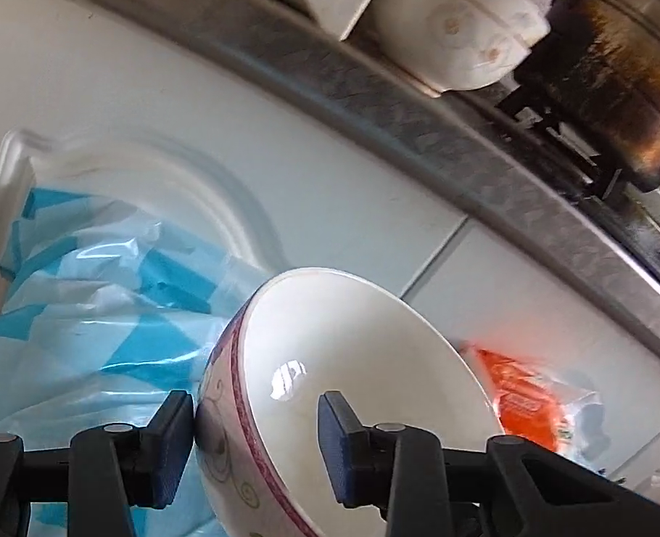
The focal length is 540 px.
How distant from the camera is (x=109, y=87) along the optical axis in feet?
1.09

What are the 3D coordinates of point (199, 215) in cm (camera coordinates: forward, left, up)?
(38.5, 9.5, 3.9)

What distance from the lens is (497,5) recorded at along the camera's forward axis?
0.30 m

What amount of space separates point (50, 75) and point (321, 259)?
243mm

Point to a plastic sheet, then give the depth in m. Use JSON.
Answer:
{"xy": [80, 315], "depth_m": 0.258}

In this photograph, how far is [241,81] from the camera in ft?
1.10

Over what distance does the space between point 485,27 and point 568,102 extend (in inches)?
10.90

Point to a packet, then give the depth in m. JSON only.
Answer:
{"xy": [529, 395], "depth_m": 0.399}

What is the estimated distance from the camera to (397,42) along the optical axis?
0.34 meters

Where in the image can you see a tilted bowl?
(341, 387)

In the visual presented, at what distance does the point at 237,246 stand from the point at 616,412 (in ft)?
1.43

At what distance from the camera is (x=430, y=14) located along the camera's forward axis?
0.32 meters

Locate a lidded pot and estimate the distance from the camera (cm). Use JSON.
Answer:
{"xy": [638, 75], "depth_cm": 49.0}

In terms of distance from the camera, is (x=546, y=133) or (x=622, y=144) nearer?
(x=622, y=144)

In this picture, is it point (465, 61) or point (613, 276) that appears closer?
point (465, 61)

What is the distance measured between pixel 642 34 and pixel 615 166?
155mm

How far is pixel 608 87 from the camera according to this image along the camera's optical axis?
503 millimetres

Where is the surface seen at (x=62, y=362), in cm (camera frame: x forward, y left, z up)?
(22.8, 12.4, -4.4)

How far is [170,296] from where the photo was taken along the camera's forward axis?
0.35 meters

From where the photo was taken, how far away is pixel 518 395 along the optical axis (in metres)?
0.40

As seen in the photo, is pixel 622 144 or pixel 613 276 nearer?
pixel 613 276
